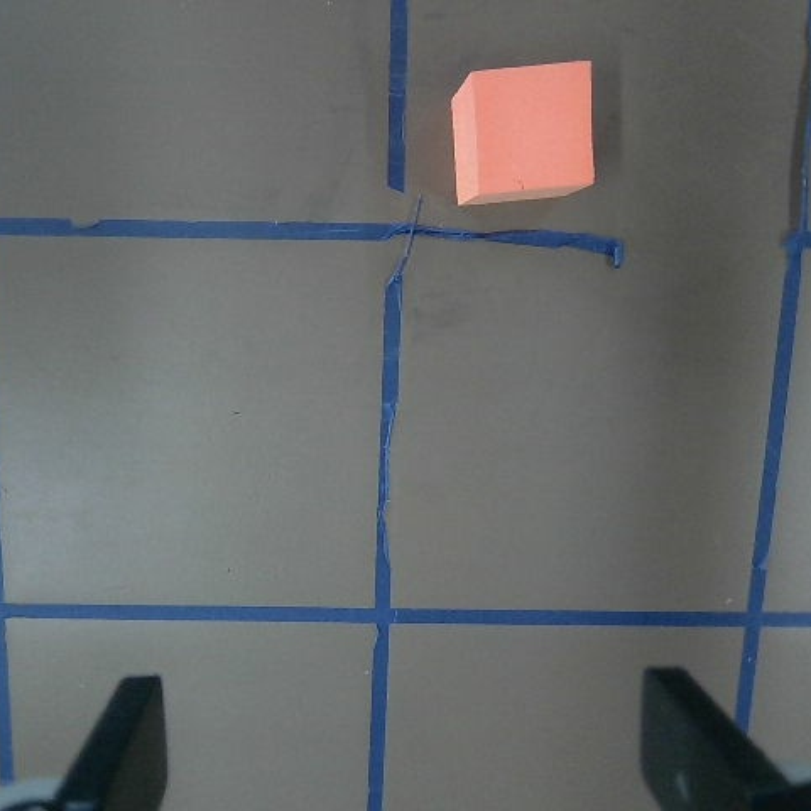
Q: How big a vertical shift, in the gripper's frame, aims the gripper at the orange block at <522, 119> (centimetres)? No need to be exact.
A: 18 centimetres up.
Q: what's the forward distance to the orange block at <522, 119> from the fingertips along the gripper's pointing direction
Measure in centimetres. No need to be exact.
A: ~25 centimetres.
Q: What's the left-right separation from the fingertips to the orange block at <522, 119> (centimetres)? No need to be exact.
A: 8 centimetres to the right.
